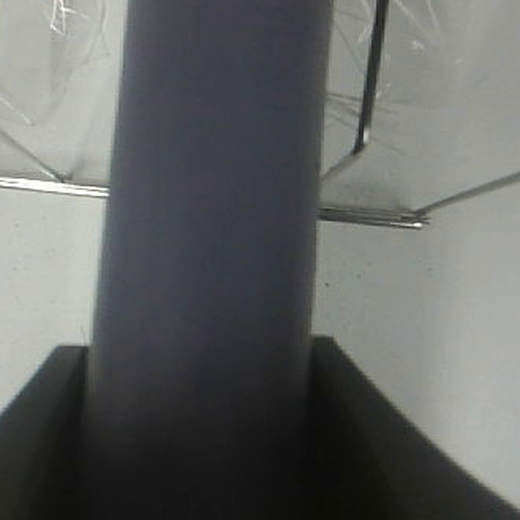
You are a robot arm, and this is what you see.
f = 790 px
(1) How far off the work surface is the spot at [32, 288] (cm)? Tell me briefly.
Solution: Its height is 0.0 centimetres.
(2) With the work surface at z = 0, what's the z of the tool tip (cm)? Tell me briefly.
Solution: The drop is 13.5 centimetres.
